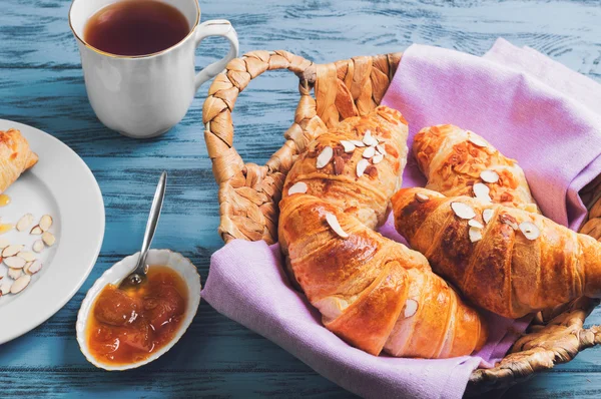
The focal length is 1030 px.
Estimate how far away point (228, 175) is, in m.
0.61
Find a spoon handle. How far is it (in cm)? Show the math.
Pixel: (151, 223)
Edge pixels: (138, 274), (165, 171)
Apparent span = sqrt((165 - 138)^2 + (274 - 171)^2) = 106 px
Actual span: about 6.7 cm
Depth = focal length * actual span / apparent span = 1030 * 6.7 / 106 = 65.1 cm
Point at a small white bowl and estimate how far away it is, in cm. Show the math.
Pixel: (117, 278)
Edge pixels: (79, 343), (193, 265)
Apparent span = sqrt((193 - 79)^2 + (343 - 265)^2) = 138 px
Actual span: about 8.4 cm
Depth = focal length * actual span / apparent span = 1030 * 8.4 / 138 = 62.7 cm
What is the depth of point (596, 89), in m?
0.74
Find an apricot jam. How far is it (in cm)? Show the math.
Pixel: (137, 317)
Edge pixels: (91, 353), (183, 281)
Apparent span = sqrt((183 - 91)^2 + (353 - 281)^2) = 117 px
Actual span: about 6.8 cm
Depth = focal length * actual span / apparent span = 1030 * 6.8 / 117 = 59.9 cm
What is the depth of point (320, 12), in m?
0.81
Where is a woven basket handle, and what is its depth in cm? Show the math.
Pixel: (227, 102)
Edge pixels: (214, 175), (277, 51)
Apparent span = sqrt((277 - 214)^2 + (175 - 51)^2) = 139 px
Actual span: about 8.4 cm
Depth = focal length * actual span / apparent span = 1030 * 8.4 / 139 = 62.2 cm
